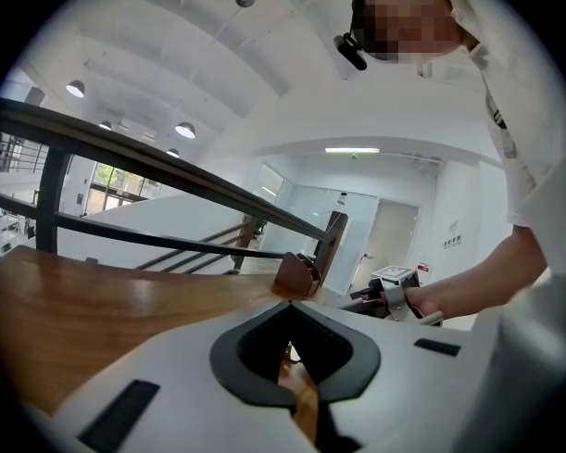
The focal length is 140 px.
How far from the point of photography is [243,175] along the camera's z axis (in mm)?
3052

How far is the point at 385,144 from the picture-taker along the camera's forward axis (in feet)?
3.887

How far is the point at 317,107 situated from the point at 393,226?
9.065ft

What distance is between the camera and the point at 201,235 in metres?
1.868

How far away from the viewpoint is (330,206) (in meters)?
3.525

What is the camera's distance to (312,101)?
1.872 metres

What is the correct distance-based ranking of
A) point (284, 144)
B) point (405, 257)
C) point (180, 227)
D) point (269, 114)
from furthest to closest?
point (269, 114) > point (405, 257) > point (284, 144) > point (180, 227)

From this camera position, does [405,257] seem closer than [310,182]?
Yes

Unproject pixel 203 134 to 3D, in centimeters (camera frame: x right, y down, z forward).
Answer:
(-297.3, -342.2, 430.7)

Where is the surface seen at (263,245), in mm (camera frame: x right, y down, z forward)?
(-570, 540, 4027)

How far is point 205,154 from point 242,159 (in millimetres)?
2969

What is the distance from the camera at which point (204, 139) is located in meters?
4.577

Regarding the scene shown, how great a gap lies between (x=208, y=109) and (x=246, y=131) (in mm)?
1659

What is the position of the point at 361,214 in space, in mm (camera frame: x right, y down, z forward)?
(1845, -293, 3001)

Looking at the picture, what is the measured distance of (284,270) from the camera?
550 millimetres

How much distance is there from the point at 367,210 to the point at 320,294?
305.1cm

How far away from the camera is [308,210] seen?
390.8 cm

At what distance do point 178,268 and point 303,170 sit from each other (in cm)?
402.2

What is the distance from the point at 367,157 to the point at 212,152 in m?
4.898

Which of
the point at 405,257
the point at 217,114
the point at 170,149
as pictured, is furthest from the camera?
the point at 170,149

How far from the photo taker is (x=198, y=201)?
1807mm

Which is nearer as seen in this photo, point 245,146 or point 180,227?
point 180,227

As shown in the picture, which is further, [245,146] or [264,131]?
[245,146]
